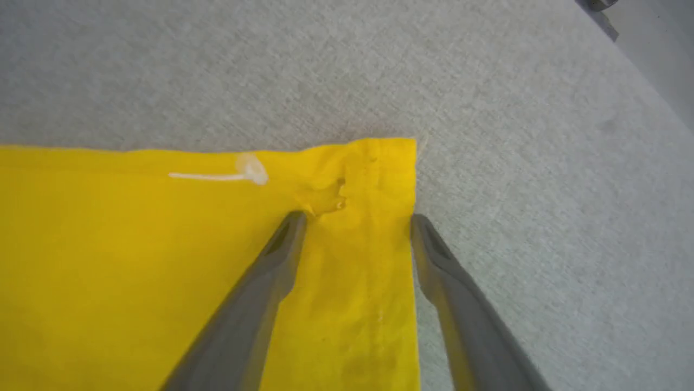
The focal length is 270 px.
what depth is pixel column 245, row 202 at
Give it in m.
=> Estimated at 0.095 m.
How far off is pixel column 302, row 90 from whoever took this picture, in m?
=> The depth is 0.100 m.
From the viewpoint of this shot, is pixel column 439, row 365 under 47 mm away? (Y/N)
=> N
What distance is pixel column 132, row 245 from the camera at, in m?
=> Roughly 0.087 m.
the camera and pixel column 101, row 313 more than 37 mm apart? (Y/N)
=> Y
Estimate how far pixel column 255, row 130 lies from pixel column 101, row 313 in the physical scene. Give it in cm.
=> Around 8.0 cm.
